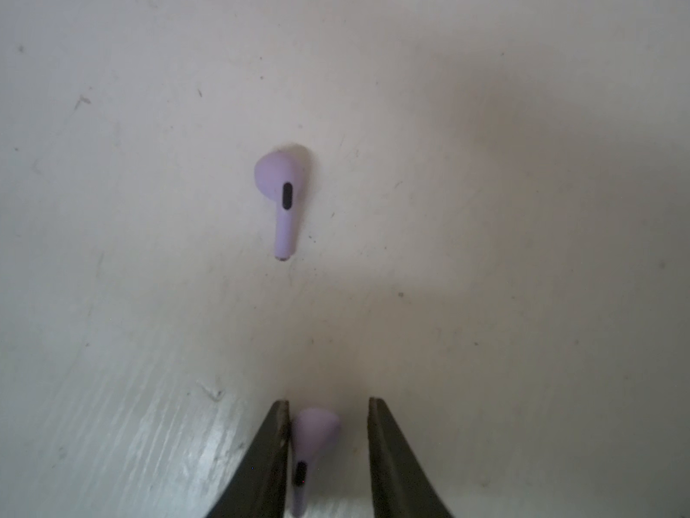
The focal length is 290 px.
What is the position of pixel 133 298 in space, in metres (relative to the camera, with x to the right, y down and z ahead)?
(-0.070, 0.012, 0.093)

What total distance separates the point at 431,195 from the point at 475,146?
0.97 inches

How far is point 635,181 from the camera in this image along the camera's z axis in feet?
0.378

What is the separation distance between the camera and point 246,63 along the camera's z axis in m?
0.101

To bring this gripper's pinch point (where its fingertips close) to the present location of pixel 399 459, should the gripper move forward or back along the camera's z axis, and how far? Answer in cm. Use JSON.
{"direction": "back", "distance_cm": 2.5}

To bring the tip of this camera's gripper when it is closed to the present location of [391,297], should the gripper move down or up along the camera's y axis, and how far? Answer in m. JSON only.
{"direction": "up", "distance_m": 0.035}

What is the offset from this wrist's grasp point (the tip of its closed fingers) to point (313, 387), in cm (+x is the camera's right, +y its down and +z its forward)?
(-0.5, -0.7, 0.5)

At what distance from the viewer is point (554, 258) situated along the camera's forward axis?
110mm

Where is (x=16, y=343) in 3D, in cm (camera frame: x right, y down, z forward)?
(-10.6, 2.5, 8.9)

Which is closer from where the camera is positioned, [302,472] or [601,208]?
[302,472]

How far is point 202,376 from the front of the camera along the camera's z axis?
96 millimetres

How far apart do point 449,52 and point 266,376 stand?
0.425ft

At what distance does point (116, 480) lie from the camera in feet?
0.299

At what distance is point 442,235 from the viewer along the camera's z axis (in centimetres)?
10.6

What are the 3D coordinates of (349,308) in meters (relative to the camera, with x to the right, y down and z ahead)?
(0.001, 0.016, 0.102)

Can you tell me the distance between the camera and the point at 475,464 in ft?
0.345

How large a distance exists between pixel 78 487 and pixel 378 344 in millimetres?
105

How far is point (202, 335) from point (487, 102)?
129 millimetres

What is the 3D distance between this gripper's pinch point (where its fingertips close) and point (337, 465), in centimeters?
1.9

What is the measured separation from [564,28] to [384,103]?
0.078 m

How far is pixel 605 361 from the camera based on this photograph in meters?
0.110

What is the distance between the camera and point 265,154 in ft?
0.328
